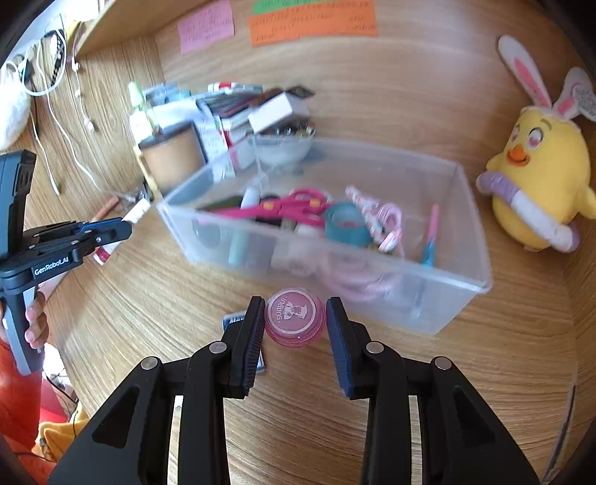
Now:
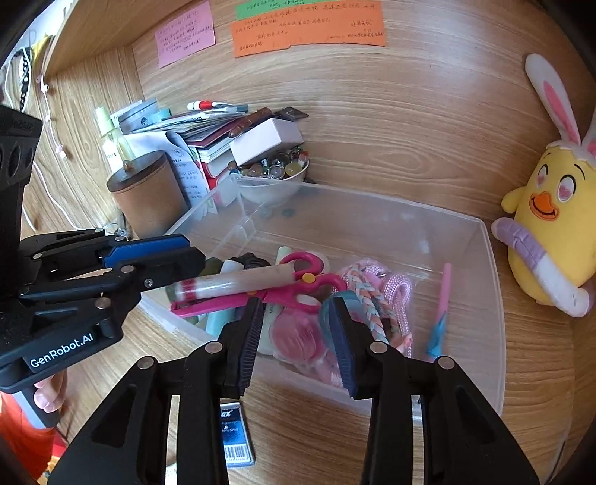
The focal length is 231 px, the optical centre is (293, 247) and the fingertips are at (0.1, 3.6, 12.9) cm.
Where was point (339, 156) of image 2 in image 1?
[341, 127]
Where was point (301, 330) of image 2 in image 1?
[309, 240]
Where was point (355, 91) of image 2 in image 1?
[353, 74]
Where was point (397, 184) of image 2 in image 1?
[391, 144]
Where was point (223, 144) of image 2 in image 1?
[243, 115]
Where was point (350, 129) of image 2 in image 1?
[350, 105]
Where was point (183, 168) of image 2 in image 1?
[206, 135]
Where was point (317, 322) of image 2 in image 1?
[323, 233]
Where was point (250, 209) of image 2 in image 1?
[265, 169]
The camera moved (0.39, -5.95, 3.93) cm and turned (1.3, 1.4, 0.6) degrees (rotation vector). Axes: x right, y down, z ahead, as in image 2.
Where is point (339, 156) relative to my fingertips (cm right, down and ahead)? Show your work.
Same point in image 1: (341, 127)
Lens distortion: too large to triangulate
Depth ~ 30.0 cm
Right of the camera ~ 6.4 cm
Down from the camera ~ -12.7 cm
From the fingertips = (right, down, depth) - fingertips = (6.4, -12.7, 30.0) - (0.1, 3.6, 12.9) = (6.3, -16.3, 17.1) cm
If I closed now, would that point be between the fingertips? no
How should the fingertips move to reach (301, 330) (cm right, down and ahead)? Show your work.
Same point in image 1: (309, 240)
Lens distortion: small
Without the rotation = (309, 240) rotated by (-1.3, -1.4, -0.6) degrees = (303, 245)
Parallax in y = 245 - 330 = -85 px
Pixels from centre = 245 - 247 = -2 px
Depth = (focal length * move down - pixels from centre * move ahead) / parallax = (231 * (-5.95) - (-2) * 3.93) / (-85) = (-1374.45 - (-7.86)) / (-85) = -1366.59 / (-85) = 16.1 cm
Right of the camera ~ 0.6 cm
Down from the camera ~ 6.1 cm
From the fingertips = (right, down, depth) - fingertips = (0.6, 6.1, 16.1) - (0.1, 3.6, 12.9) = (0.5, 2.5, 3.2) cm
If I closed now, would that point be between the fingertips? no
